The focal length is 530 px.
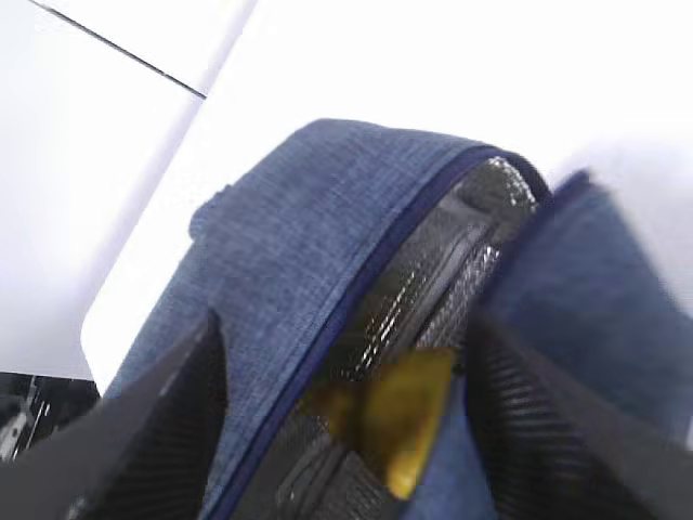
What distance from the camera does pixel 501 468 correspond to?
99mm

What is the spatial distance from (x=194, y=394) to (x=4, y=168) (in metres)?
0.538

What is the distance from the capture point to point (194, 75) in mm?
589

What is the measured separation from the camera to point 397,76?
428 millimetres

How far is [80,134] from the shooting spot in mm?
552

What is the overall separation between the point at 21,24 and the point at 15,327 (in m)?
0.343

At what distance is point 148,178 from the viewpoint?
0.620m

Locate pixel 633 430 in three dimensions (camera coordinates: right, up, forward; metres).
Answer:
(0.040, -0.027, 0.075)

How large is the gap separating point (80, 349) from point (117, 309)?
0.385ft

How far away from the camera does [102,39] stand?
51.9 centimetres

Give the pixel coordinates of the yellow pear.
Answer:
(407, 417)

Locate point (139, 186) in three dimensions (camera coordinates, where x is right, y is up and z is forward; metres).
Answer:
(-0.243, 0.062, 0.618)

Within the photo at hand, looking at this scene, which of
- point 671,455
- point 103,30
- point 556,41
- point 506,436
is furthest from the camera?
point 103,30

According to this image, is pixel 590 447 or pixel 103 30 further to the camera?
pixel 103 30

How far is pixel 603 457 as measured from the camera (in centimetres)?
6.8

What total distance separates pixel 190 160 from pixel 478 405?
0.562 metres

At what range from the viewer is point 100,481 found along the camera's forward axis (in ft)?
0.208

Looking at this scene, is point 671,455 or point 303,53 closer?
point 671,455
